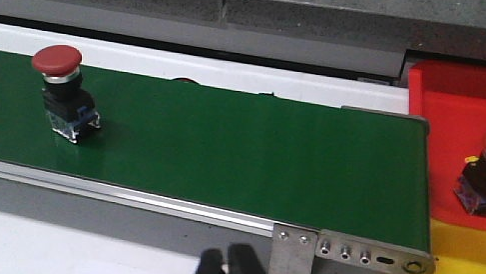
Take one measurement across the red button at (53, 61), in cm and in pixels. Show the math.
Physical span ≈ 3.6 cm
Opposite edges: (32, 61), (80, 61)
Apparent span = 80 - 32 = 48 px
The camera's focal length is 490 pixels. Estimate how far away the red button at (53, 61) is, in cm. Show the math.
Distance from the camera = focal length · physical span / apparent span = 490 · 3.6 / 48 = 36.8 cm
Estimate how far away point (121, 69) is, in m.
0.633
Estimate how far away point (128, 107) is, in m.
0.461
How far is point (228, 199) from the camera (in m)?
0.376
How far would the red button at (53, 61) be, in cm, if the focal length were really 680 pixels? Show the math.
Distance from the camera = focal length · physical span / apparent span = 680 · 3.6 / 48 = 51.0 cm
